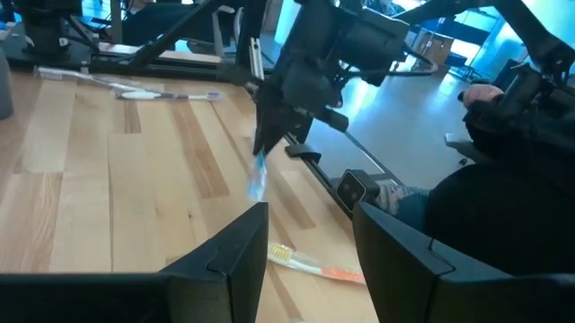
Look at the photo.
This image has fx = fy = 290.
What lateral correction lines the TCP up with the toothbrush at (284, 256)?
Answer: 1.6 cm left
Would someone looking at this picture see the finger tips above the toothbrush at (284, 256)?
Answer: yes
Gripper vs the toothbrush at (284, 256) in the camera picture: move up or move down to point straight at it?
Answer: down
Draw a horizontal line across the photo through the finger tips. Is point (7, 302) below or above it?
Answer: below
